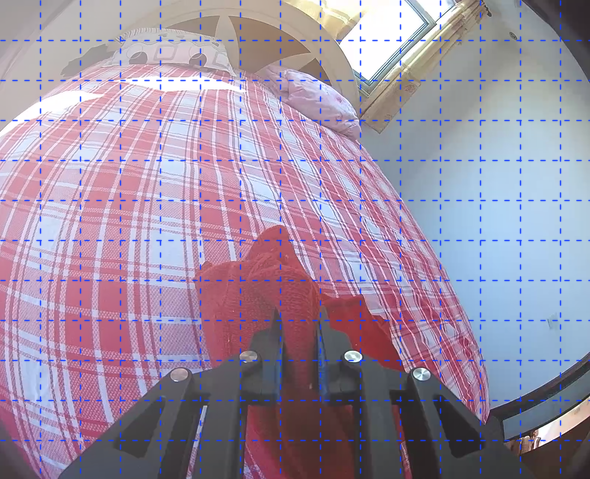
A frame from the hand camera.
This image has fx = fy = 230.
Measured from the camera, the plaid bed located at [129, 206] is 0.223 metres away.
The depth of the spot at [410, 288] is 0.515 metres.
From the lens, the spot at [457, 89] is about 1.306 metres away.
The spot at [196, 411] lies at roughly 0.055 metres from the camera.
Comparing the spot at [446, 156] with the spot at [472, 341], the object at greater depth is the spot at [446, 156].
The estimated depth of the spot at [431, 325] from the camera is 0.478 metres.
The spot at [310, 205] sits 0.467 metres from the camera.
